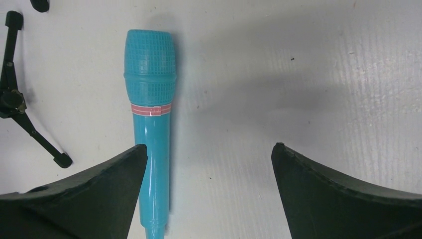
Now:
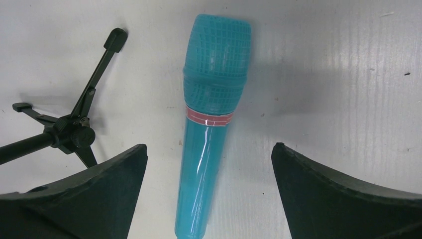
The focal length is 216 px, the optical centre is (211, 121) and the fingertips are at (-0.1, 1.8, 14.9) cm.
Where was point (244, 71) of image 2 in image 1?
[172, 69]
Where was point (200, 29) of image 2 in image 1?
[133, 41]
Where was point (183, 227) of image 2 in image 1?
[146, 214]
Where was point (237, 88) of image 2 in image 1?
[168, 83]
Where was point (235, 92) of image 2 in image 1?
[167, 86]
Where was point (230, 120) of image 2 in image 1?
[169, 110]
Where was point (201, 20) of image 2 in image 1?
[132, 34]
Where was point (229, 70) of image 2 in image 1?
[158, 69]
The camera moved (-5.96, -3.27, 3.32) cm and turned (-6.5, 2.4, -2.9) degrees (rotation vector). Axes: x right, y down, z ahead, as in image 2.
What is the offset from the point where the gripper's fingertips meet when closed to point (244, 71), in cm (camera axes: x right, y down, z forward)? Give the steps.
Match in image 1: (172, 69)
Lens distortion: small
Without the rotation = (172, 69) rotated by (6.5, -2.4, 2.9) degrees = (164, 39)
Disparity in x = 164 − 244 = -80 px
Pixels from centre = 164 − 211 = -47 px
Depth = (focal length × move right − pixels from centre × move ahead) / disparity = (216 × (-5.96) − (-47) × 3.32) / (-80) = (-1287.36 − (-156.04)) / (-80) = -1131.32 / (-80) = 14.1 cm
Right of the camera = (x − centre x) × depth / focal length = (244 − 211) × 14.1 / 216 = 2.2 cm
Down from the camera = (y − centre y) × depth / focal length = (71 − 121) × 14.1 / 216 = -3.3 cm
From the fingertips = (right, down, depth) − fingertips = (2.2, -3.3, 14.1) − (-0.1, 1.8, 14.9) = (2.3, -5.1, -0.8) cm
Between the fingers? no
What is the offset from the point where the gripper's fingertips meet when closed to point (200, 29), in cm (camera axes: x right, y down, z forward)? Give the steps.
Match in image 1: (133, 41)
Lens distortion: small
Without the rotation = (133, 41) rotated by (6.5, -2.4, 2.9) degrees = (123, 6)
Disparity in x = 123 − 200 = -77 px
Pixels from centre = 123 − 211 = -88 px
Depth = (focal length × move right − pixels from centre × move ahead) / disparity = (216 × (-5.96) − (-88) × 3.32) / (-77) = (-1287.36 − (-292.16)) / (-77) = -995.2 / (-77) = 12.9 cm
Right of the camera = (x − centre x) × depth / focal length = (200 − 211) × 12.9 / 216 = -0.7 cm
Down from the camera = (y − centre y) × depth / focal length = (29 − 121) × 12.9 / 216 = -5.5 cm
From the fingertips = (right, down, depth) − fingertips = (-0.7, -5.5, 12.9) − (-0.1, 1.8, 14.9) = (-0.6, -7.3, -2.0) cm
Between the fingers? no
